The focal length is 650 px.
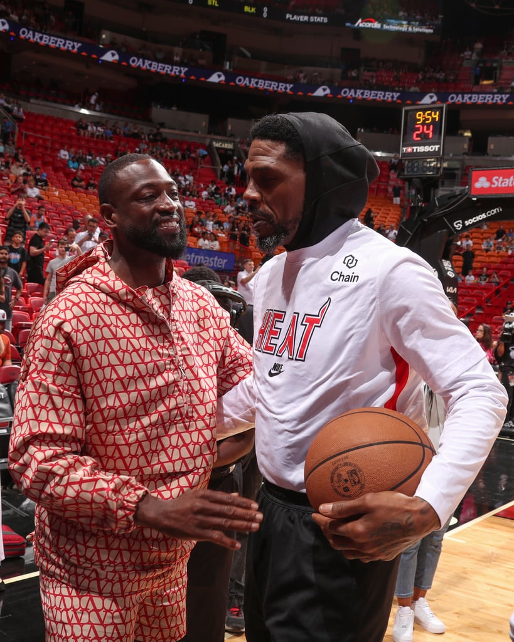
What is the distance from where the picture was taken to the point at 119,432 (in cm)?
167

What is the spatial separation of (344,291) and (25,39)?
71.3ft

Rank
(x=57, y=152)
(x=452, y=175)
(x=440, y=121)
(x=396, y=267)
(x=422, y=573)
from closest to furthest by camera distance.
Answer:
1. (x=396, y=267)
2. (x=422, y=573)
3. (x=440, y=121)
4. (x=57, y=152)
5. (x=452, y=175)

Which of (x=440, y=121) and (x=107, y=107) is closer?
(x=440, y=121)

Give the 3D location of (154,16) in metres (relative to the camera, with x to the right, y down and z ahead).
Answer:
(-4.04, -12.02, 25.59)

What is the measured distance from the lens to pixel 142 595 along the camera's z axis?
67.5 inches

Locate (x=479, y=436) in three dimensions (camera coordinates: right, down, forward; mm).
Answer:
(465, 242, 1358)

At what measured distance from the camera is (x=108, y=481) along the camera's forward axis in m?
1.51

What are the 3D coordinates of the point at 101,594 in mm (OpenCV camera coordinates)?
(-389, 683, 1622)

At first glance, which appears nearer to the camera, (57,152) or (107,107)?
(57,152)

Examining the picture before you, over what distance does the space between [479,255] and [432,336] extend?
1965 centimetres

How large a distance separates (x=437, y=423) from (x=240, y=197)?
64.7 ft

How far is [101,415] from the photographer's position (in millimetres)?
1660

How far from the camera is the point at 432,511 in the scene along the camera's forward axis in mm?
1321

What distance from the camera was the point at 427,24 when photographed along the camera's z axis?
26328 millimetres

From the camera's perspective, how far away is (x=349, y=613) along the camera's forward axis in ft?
5.10

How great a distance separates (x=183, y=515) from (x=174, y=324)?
23.3 inches

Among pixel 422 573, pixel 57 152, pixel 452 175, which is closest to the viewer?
pixel 422 573

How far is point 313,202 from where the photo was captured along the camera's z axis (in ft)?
5.66

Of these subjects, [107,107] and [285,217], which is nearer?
[285,217]

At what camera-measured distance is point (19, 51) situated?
21.8 meters

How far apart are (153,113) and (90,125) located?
153 inches

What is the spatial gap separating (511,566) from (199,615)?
3002 millimetres
